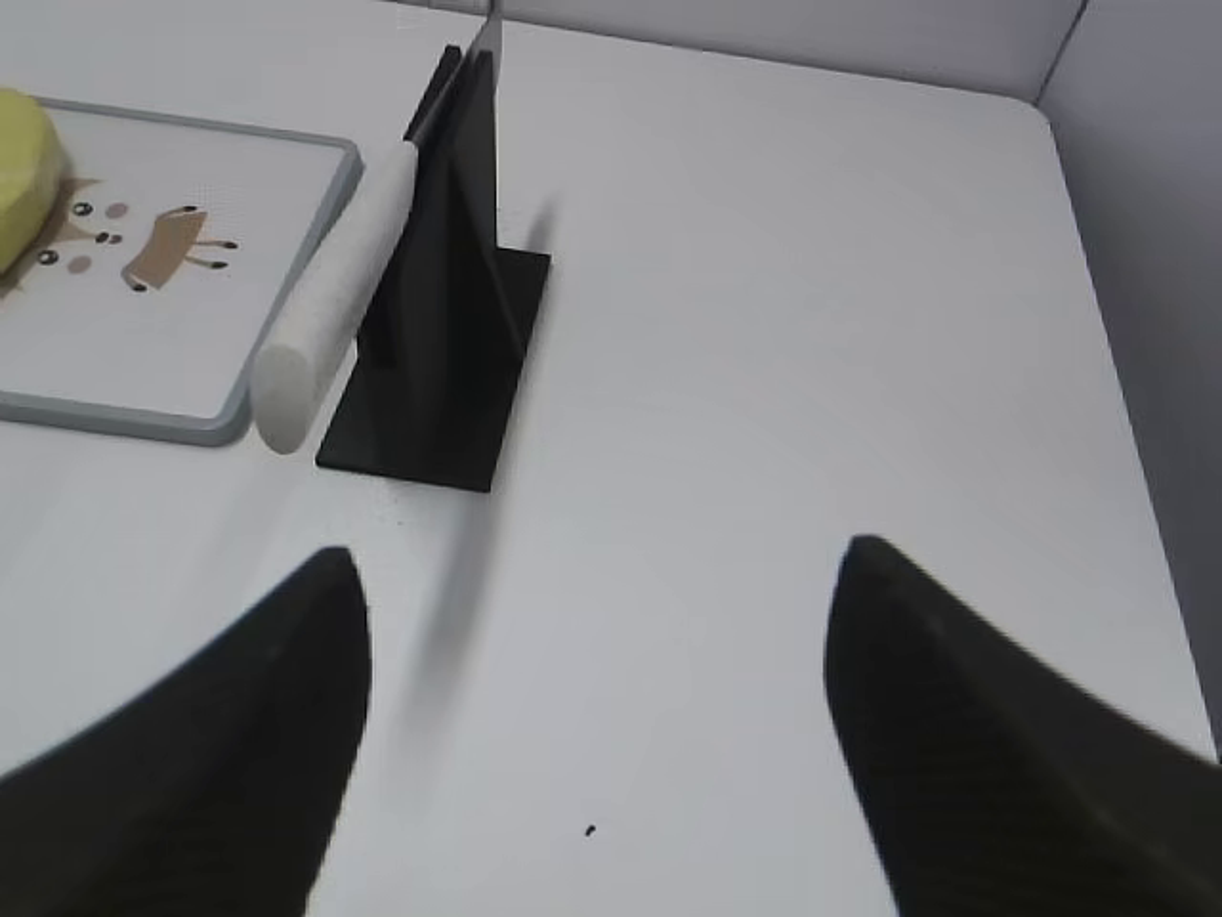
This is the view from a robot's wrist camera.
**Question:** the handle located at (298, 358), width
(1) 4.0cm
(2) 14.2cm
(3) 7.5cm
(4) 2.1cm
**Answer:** (4) 2.1cm

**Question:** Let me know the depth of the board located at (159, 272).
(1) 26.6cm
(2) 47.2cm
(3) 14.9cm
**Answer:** (2) 47.2cm

